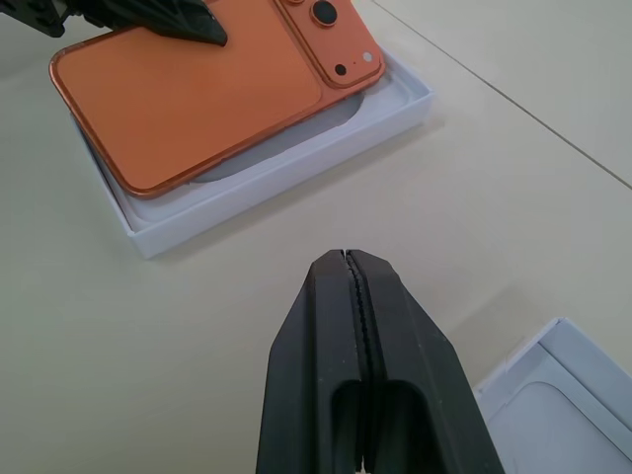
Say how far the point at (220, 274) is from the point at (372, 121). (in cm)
Roughly 11.8 cm.

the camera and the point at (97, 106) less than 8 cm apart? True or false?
False.

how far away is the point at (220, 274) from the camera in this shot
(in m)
0.183 m.

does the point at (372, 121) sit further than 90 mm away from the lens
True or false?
True.

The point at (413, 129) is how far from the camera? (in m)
It's roughly 0.239 m from the lens.

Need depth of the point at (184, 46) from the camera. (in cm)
Maybe 19.4 cm.

